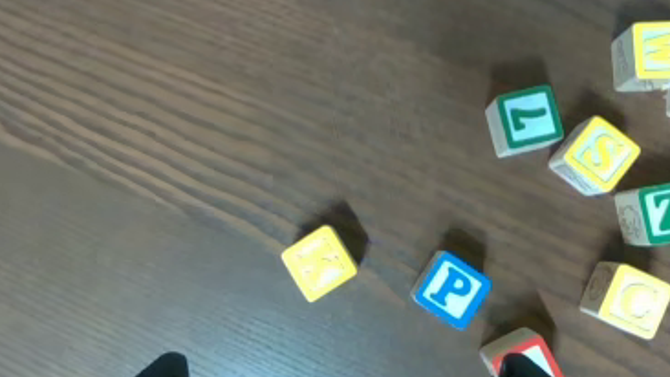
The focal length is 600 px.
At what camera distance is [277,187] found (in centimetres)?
34.8

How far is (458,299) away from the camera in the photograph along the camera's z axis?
1.006ft

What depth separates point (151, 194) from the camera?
13.85 inches

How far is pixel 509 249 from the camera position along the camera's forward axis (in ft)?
1.10

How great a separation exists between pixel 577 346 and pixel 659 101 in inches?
5.80

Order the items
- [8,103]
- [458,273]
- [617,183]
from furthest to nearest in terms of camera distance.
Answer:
[8,103]
[617,183]
[458,273]

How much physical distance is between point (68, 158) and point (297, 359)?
181 millimetres

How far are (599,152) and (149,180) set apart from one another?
0.827ft

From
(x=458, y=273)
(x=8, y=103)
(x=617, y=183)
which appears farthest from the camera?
(x=8, y=103)

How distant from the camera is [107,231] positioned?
0.35 metres

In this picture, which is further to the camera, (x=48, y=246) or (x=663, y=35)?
(x=48, y=246)

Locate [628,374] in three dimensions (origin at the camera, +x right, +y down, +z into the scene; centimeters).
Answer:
(16.2, 10.2, 32.7)

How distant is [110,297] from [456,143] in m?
0.22

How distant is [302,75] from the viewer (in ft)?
1.16

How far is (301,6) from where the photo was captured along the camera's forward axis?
35.7 cm

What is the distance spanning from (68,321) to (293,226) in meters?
0.14

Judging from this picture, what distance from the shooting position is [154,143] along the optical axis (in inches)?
13.96

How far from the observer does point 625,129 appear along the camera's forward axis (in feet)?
1.11

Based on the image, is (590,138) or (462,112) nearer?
(590,138)

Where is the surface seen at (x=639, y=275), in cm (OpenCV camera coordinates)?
(15.5, 4.4, 30.2)

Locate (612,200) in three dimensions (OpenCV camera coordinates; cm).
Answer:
(15.7, 0.7, 33.6)

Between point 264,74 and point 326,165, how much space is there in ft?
0.22

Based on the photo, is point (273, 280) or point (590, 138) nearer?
point (590, 138)
